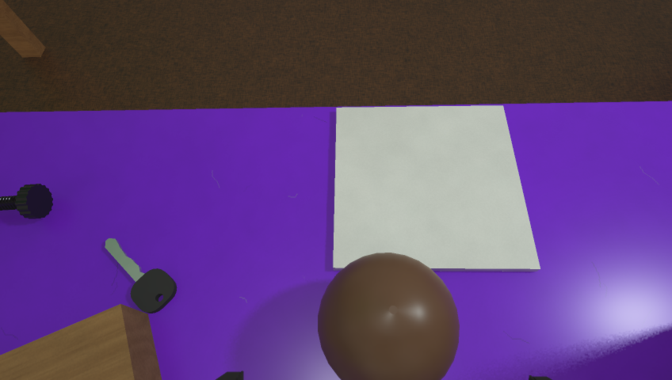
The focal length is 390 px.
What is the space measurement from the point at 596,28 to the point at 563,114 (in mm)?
1715

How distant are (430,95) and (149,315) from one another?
1388 mm

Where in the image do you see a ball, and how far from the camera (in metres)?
(388, 321), 0.133 metres

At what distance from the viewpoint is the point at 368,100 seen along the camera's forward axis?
1.442 m

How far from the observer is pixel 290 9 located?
5.547 feet

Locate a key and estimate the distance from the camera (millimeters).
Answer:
(144, 282), 197 millimeters

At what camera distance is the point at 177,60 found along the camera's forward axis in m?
1.577

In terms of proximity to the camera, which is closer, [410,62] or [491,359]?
[491,359]

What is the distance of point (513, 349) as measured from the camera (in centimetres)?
17.9

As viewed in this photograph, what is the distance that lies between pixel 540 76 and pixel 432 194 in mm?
1504

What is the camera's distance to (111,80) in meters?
1.542

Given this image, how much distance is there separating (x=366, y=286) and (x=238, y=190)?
0.111 m

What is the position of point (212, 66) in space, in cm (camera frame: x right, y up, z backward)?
(-49.2, 49.2, -155.3)

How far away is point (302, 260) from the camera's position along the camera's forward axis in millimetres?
202

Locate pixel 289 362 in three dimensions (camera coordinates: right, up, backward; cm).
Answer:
(-2.1, -8.0, -18.0)

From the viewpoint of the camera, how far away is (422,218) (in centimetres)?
20.5

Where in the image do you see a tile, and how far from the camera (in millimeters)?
[430,188], 213 millimeters

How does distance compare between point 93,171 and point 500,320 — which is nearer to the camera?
point 500,320

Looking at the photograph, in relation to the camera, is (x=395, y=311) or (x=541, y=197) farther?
(x=541, y=197)

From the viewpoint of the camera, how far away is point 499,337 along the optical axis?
0.181 metres
